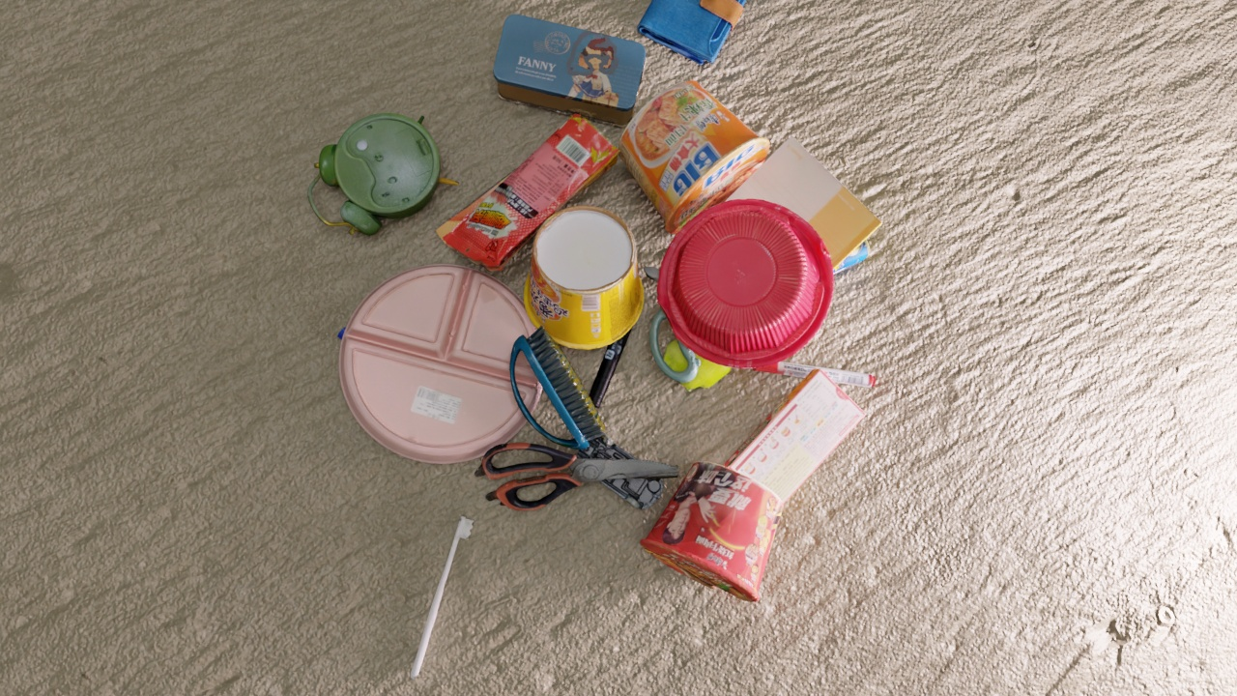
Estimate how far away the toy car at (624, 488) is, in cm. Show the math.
Edge pixels: (590, 441), (655, 502)
True span across the view ≈ 10.1 cm
Span in the image = √((655 - 590)² + (502 - 441)²) = 89 px
Focal length ≈ 890 px
Distance from the camera = focal length × true span / span in the image = 890 × 10.1 / 89 = 101.0 cm
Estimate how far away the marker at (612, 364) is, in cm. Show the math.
Edge pixels: (630, 330), (598, 407)
True span across the view ≈ 9.6 cm
Span in the image = √((630 - 598)² + (407 - 330)²) = 83 px
Distance from the camera = focal length × true span / span in the image = 890 × 9.6 / 83 = 102.9 cm
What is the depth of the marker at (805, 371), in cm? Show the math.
Edge pixels: (755, 368), (875, 385)
True span across the view ≈ 14.2 cm
Span in the image = √((875 - 755)² + (385 - 368)²) = 121 px
Distance from the camera = focal length × true span / span in the image = 890 × 14.2 / 121 = 104.4 cm
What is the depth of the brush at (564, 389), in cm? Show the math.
Edge pixels: (519, 336), (586, 450)
True span across the view ≈ 14.6 cm
Span in the image = √((586 - 519)² + (450 - 336)²) = 132 px
Distance from the camera = focal length × true span / span in the image = 890 × 14.6 / 132 = 98.4 cm
